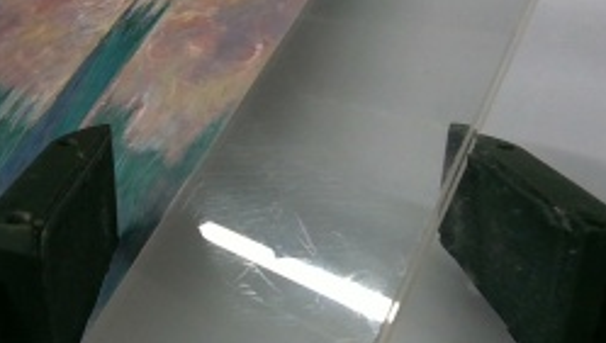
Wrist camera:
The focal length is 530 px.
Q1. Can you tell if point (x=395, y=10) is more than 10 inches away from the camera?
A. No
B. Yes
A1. A

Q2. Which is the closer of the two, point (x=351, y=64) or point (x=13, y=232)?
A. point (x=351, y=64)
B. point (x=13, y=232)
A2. B

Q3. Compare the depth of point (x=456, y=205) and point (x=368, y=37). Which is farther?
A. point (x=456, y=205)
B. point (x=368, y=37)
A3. B

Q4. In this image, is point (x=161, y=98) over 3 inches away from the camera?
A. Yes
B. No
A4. A

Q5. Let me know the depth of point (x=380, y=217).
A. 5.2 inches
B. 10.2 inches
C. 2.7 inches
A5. A

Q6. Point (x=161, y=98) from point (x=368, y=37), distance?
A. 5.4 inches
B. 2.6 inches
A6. B

